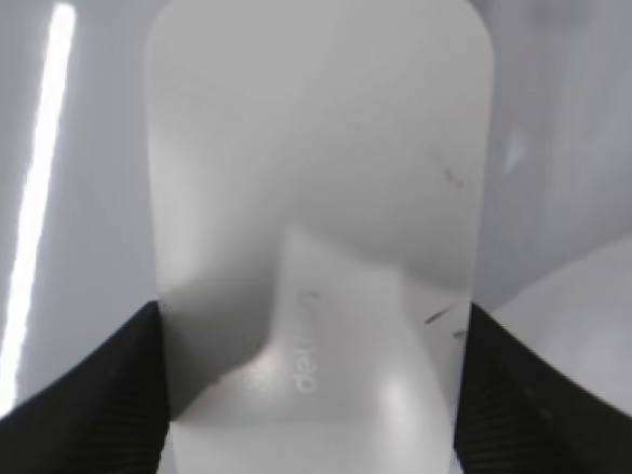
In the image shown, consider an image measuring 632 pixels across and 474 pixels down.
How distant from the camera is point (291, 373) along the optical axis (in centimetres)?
10.8

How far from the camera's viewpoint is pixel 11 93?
0.13 metres

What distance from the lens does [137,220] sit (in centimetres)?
14.0

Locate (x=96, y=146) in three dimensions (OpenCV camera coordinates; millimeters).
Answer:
(-55, -23, 134)

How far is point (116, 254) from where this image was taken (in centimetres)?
14.5

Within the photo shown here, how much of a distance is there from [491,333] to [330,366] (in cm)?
3.2

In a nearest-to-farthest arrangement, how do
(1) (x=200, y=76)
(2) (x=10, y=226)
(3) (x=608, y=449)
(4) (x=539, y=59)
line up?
(3) (x=608, y=449), (1) (x=200, y=76), (4) (x=539, y=59), (2) (x=10, y=226)

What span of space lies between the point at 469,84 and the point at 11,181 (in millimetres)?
119

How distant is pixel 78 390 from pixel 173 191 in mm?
36

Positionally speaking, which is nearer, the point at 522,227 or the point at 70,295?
the point at 522,227

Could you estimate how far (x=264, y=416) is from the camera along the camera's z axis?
0.11 metres

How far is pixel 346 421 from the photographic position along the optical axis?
113 mm

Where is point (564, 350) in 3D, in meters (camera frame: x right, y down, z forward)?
(0.064, 0.029, 0.138)

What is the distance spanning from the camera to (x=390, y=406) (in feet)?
0.36

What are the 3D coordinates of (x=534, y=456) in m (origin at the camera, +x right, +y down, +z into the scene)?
(0.031, 0.031, 0.076)

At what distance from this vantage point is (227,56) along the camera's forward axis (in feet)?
0.29

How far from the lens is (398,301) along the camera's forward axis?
0.10 m

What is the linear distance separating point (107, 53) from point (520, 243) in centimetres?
10.9

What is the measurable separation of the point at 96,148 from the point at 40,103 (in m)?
0.02

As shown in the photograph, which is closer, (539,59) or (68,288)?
(539,59)

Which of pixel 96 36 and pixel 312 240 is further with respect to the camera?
pixel 96 36

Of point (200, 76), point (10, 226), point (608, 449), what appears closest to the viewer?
point (608, 449)
